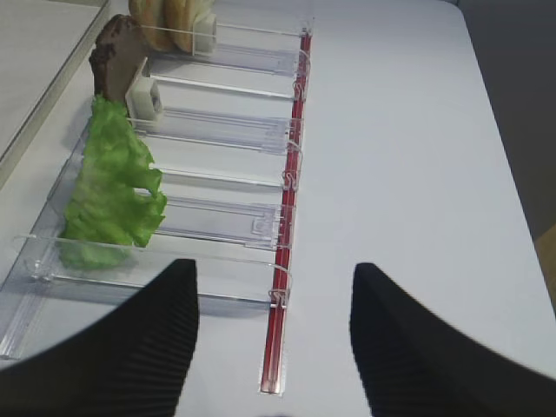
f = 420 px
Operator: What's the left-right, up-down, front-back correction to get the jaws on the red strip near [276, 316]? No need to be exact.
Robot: left by 0 cm, then down by 12 cm, then forward by 14 cm
